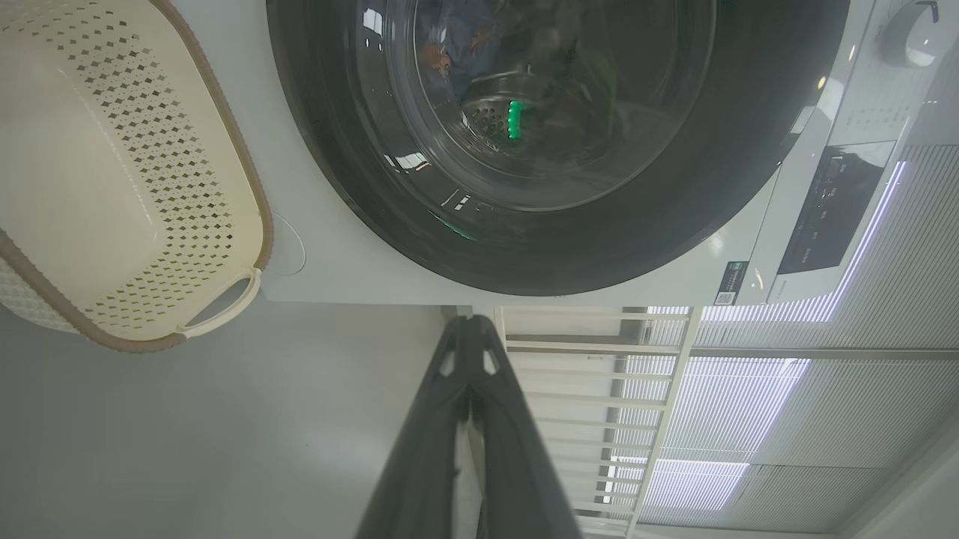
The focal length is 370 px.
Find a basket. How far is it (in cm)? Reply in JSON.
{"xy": [135, 187], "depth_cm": 40.6}
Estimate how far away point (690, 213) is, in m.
0.342
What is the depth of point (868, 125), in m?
0.299
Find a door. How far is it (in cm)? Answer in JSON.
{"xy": [749, 150], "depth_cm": 30.5}
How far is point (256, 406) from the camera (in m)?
0.571
